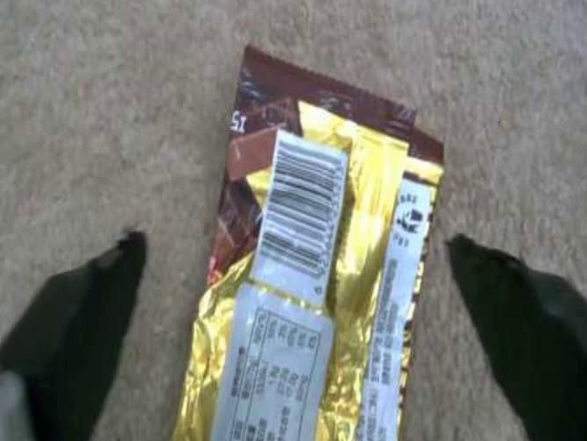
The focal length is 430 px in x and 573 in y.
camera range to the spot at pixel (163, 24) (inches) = 6.1
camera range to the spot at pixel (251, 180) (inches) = 5.5
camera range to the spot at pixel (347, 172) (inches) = 5.7
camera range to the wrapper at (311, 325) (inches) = 5.3
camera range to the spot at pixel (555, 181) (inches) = 7.3
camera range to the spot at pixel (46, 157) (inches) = 5.3
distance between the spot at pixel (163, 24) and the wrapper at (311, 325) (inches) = 3.8
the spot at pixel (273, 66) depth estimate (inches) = 5.8
